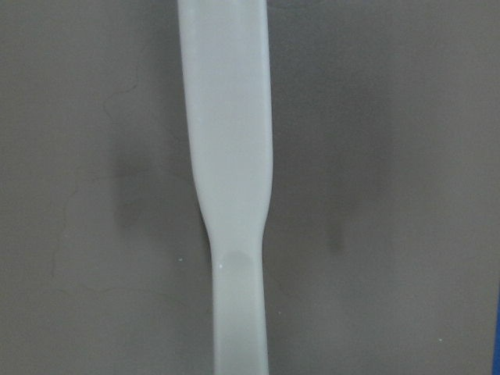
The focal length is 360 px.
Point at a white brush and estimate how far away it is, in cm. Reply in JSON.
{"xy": [224, 47], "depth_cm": 16.6}
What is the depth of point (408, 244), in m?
0.226
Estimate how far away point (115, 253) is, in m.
0.225
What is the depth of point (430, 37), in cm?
21.1
